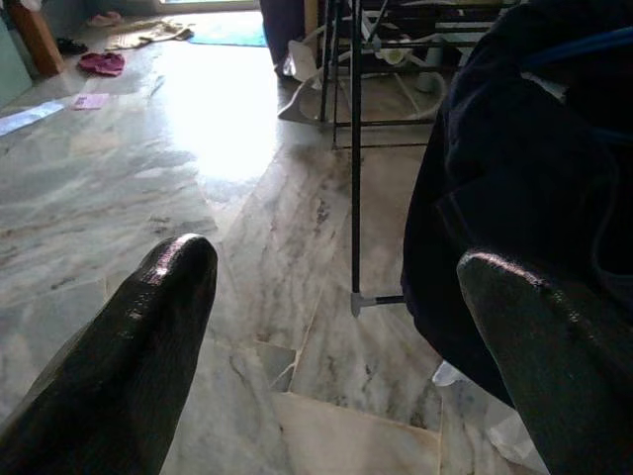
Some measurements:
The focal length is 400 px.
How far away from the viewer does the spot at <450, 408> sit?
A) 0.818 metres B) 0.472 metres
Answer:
A
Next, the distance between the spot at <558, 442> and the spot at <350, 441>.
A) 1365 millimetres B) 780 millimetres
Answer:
B
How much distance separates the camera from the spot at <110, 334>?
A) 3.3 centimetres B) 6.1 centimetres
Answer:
B
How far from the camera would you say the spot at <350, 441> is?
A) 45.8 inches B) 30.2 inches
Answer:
B
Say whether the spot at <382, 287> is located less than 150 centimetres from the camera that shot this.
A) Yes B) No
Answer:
A
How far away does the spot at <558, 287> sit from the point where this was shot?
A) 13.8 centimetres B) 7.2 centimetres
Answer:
B
